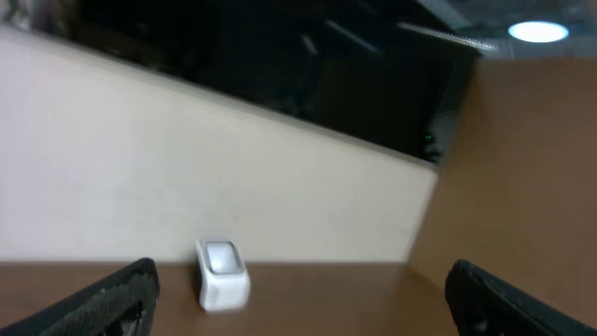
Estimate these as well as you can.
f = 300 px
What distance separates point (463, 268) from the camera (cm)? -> ~9 cm
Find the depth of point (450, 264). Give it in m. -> ~1.01 m
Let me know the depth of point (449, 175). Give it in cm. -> ~107 cm
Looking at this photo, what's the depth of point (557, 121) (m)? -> ~0.82 m
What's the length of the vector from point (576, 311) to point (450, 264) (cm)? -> ~33 cm
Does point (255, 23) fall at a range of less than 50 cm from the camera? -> no
